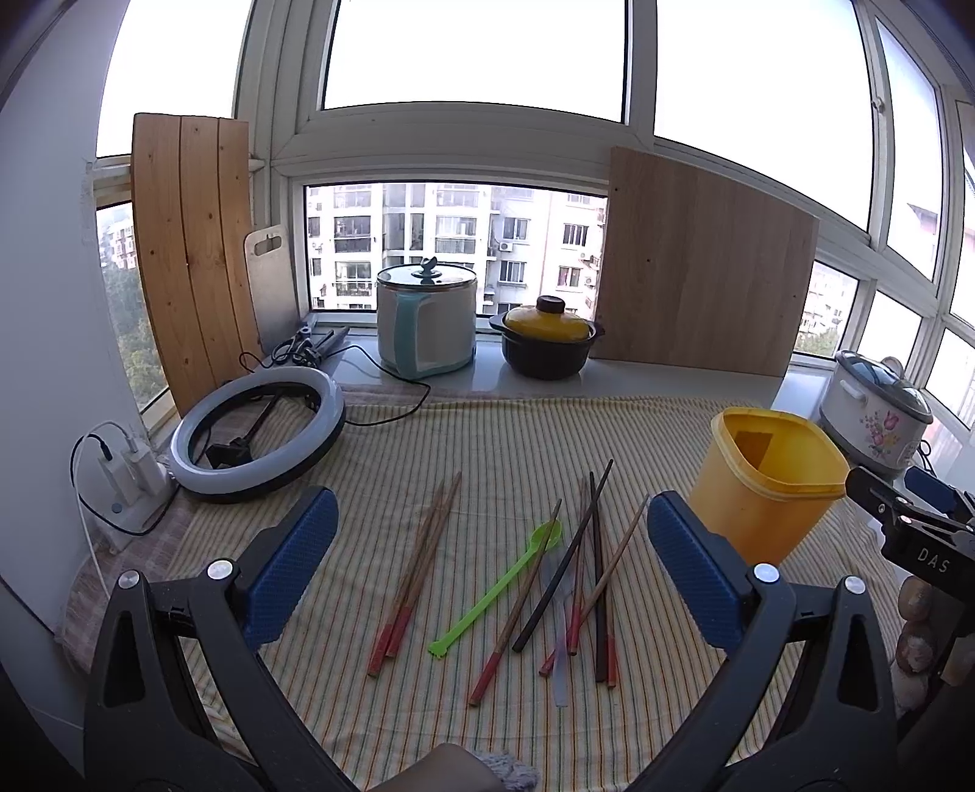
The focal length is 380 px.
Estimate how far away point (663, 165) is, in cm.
55.5
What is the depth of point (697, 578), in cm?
7.2
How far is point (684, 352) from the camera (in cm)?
71.6
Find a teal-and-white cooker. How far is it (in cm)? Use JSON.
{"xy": [427, 323], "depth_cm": 54.5}
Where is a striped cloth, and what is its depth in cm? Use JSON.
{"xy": [488, 439], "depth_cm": 47.1}
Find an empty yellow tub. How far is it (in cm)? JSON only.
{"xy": [765, 482], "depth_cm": 20.9}
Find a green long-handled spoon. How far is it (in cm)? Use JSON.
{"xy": [492, 590], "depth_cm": 28.3}
